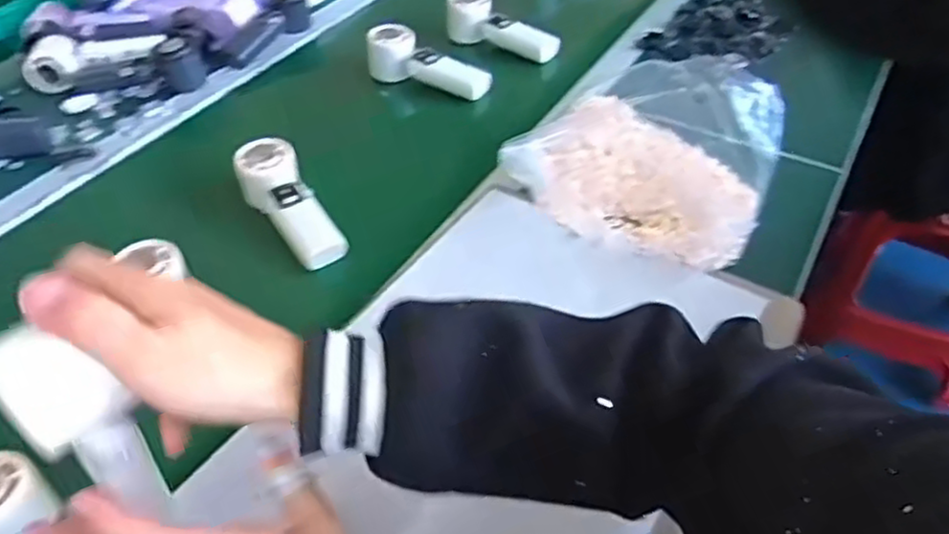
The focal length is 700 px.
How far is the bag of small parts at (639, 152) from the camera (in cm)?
74.6
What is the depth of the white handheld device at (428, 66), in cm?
91.6
